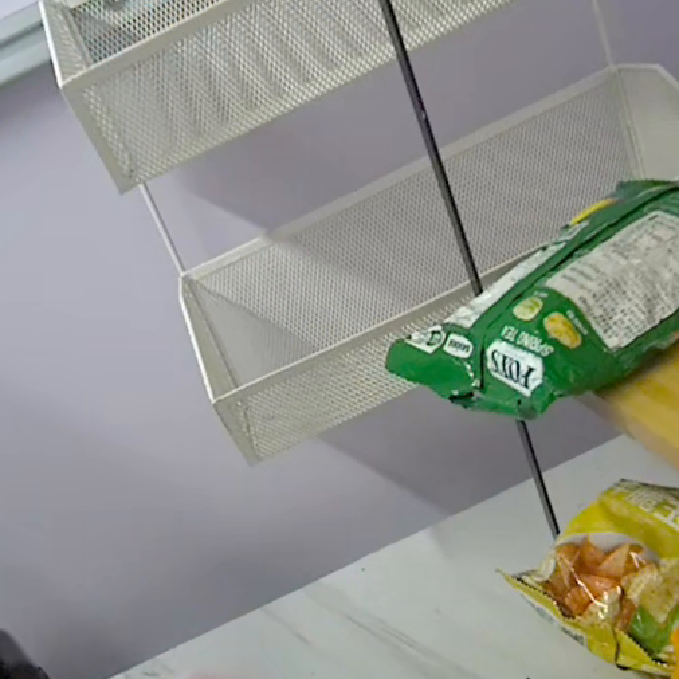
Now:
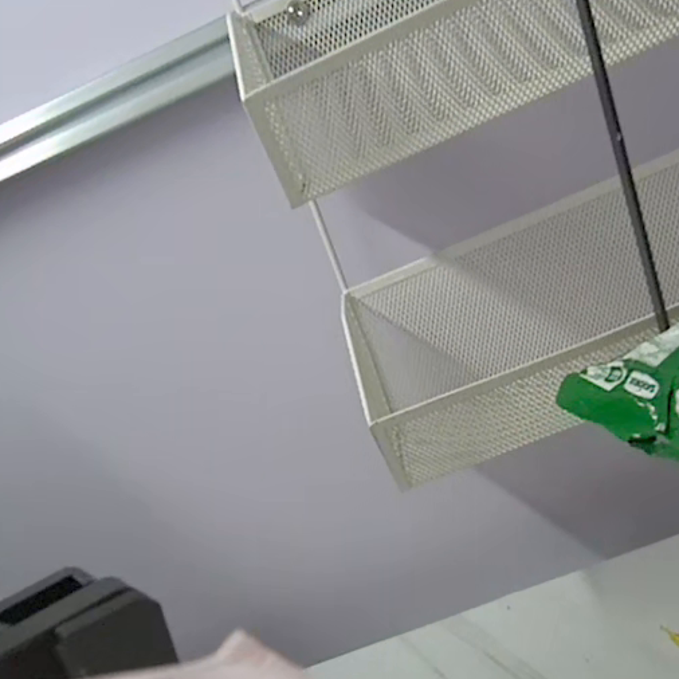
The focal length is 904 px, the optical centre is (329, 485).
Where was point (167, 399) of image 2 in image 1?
[8, 392]
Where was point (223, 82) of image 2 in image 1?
[41, 68]
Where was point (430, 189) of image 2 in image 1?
[256, 171]
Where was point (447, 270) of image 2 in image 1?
[280, 248]
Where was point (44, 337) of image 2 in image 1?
out of view
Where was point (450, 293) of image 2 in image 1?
[285, 270]
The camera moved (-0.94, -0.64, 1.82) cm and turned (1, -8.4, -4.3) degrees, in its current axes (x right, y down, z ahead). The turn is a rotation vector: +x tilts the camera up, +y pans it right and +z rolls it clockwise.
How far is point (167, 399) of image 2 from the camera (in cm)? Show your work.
In image 1: (8, 392)
Lens distortion: small
Corrected for the turn = (8, 392) rotated by (-1, 8.4, 4.3) degrees = (158, 393)
Disparity in x = 158 - 167 = -9 px, too small to triangulate
Depth ≈ 66.1 cm
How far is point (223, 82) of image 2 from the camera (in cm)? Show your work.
In image 1: (41, 68)
Lens distortion: small, but non-square pixels can throw off triangulation
Depth ≈ 57.8 cm
